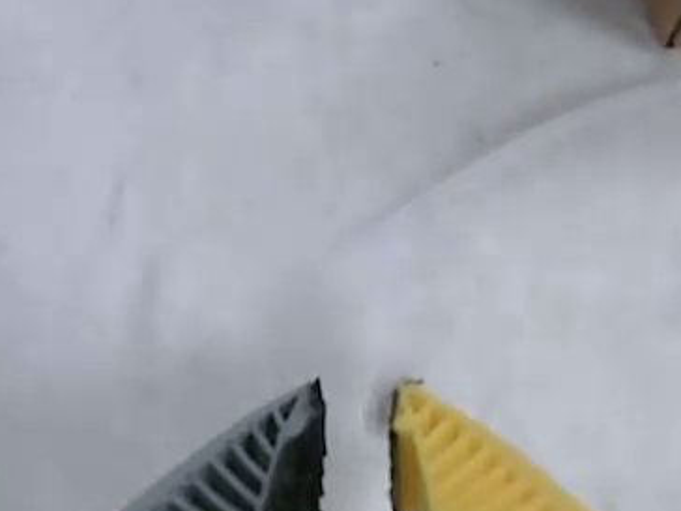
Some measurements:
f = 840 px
> What's the depth to the spot at [174, 188]?
17.5 cm.
> Estimate depth: the spot at [492, 137].
17.1 cm.
> How far does the camera sit from the spot at [608, 201]?
16.6 cm.
> i need the depth for the spot at [34, 354]
16.9 cm.
